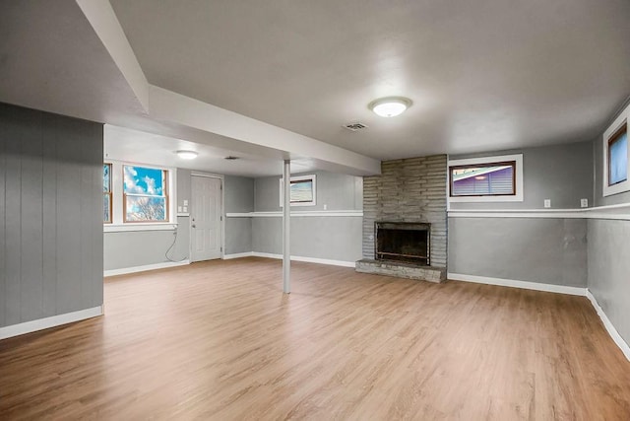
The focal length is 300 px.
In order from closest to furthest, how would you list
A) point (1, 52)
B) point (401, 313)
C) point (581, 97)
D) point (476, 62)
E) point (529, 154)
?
point (1, 52)
point (476, 62)
point (581, 97)
point (401, 313)
point (529, 154)

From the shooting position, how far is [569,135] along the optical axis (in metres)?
4.08

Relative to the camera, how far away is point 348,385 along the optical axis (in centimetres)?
207

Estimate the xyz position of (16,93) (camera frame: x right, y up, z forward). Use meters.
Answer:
(-2.22, 0.87, 2.19)

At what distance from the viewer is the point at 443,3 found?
1539mm

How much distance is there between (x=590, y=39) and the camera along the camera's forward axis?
1.85 m

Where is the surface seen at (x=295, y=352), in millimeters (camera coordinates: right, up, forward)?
(-167, -1233, 2568)

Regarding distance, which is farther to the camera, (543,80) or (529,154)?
(529,154)

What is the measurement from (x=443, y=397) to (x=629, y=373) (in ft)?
5.24

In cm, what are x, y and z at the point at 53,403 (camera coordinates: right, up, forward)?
(-165, -122, 187)

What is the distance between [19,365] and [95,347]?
1.61ft

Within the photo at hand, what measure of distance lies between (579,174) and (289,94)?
4.56m

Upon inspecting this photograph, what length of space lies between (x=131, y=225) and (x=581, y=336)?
7.18 meters

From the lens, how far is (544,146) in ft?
15.4

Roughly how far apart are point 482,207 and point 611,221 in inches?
83.9

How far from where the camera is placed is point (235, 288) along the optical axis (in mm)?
4805

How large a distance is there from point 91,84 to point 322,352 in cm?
266

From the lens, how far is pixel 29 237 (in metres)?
2.95

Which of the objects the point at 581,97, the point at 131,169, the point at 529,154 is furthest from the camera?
the point at 131,169

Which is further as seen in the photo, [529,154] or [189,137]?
[529,154]

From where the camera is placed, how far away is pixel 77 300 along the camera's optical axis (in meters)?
3.28

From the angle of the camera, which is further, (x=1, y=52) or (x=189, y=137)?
(x=189, y=137)

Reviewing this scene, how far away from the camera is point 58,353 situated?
2.54m
